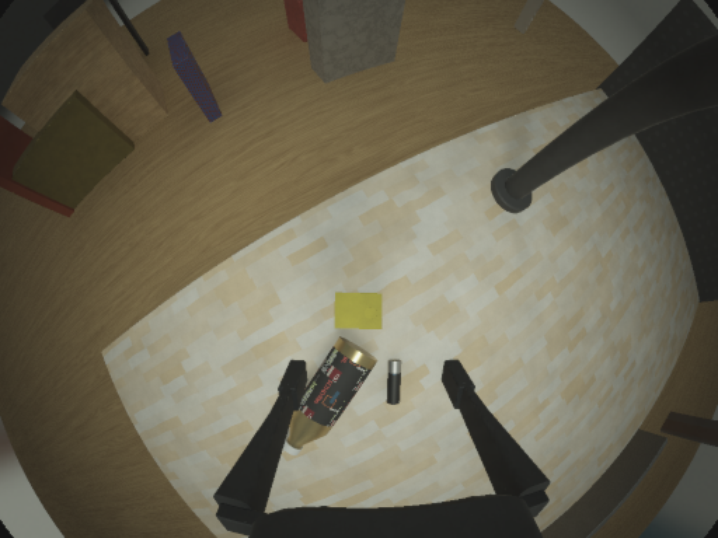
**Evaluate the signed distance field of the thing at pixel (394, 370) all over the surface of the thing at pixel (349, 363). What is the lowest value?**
around 22 mm

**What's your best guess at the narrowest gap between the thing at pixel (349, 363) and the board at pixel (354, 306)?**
around 14 mm

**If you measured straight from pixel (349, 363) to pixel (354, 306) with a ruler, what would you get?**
around 95 mm

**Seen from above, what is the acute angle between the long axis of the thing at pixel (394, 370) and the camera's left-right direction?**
around 89°

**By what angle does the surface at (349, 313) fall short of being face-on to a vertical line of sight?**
around 0°

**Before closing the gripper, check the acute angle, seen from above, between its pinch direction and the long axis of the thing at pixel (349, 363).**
around 58°

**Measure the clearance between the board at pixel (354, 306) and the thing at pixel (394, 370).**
around 50 mm

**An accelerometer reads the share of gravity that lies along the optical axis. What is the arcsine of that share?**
around 81°

